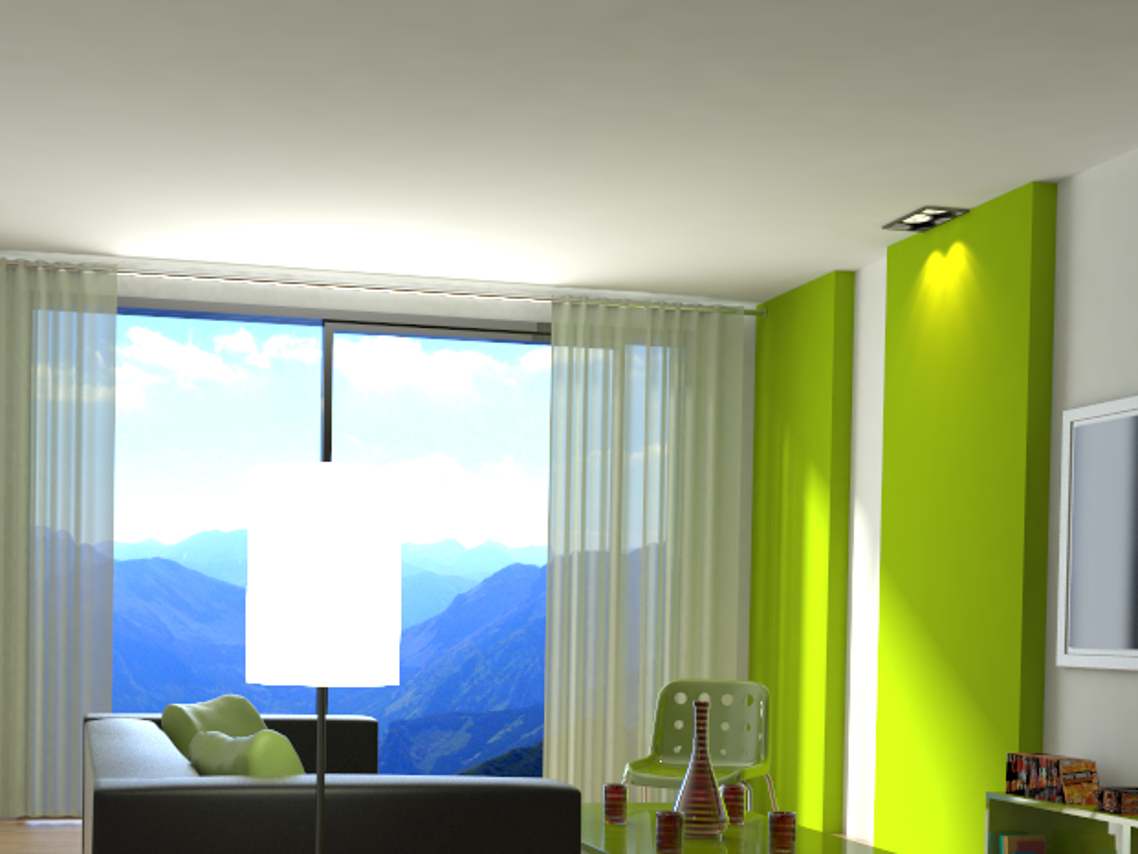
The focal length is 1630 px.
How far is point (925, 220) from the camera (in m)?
6.526
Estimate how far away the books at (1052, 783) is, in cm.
572.7
